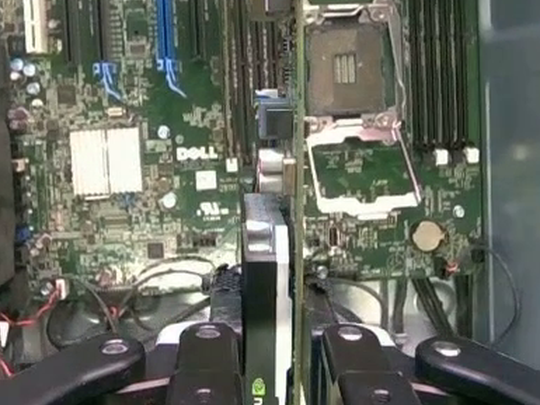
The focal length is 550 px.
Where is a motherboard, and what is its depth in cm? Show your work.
Location: (146, 74)
Edges: (8, 62), (476, 37)
Size in pixels = sqrt((476 - 8)^2 + (62 - 37)^2) = 469 px
Actual size: about 30.6 cm
Distance from the camera = focal length * actual size / size in pixels = 550 * 30.6 / 469 = 35.9 cm
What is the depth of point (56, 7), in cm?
35.5
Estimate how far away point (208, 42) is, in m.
0.359
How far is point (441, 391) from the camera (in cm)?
9.4
